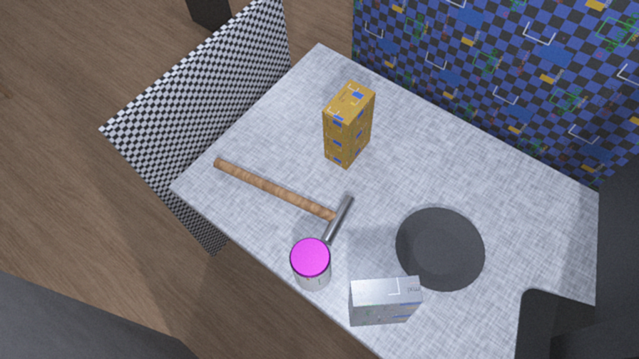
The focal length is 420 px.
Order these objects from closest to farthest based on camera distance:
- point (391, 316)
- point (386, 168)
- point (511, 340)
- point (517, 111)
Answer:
point (391, 316), point (511, 340), point (386, 168), point (517, 111)

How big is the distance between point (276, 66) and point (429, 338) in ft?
2.854

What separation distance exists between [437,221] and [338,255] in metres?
0.216

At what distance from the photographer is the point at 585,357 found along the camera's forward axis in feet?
2.019

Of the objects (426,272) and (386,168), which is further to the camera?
(386,168)

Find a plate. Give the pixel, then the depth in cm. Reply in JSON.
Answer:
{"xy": [440, 249], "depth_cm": 83.2}

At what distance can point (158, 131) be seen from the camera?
0.999 meters

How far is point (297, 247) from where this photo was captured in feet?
2.414

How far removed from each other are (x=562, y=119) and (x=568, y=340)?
56.5cm

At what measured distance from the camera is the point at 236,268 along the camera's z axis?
160.1cm

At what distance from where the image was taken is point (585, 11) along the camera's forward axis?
802mm

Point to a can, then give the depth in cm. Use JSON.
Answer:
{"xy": [311, 263], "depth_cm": 72.1}

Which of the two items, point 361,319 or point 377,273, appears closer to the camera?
point 361,319

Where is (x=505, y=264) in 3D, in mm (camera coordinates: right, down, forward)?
(366, 167, 817)

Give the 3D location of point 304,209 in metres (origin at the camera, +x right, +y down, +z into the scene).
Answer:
(-0.032, 0.062, 0.873)

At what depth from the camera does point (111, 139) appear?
0.895 meters

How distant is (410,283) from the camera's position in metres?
0.621

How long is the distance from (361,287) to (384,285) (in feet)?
0.112

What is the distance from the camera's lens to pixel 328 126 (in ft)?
2.714

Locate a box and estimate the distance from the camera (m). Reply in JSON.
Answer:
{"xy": [348, 123], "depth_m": 0.780}
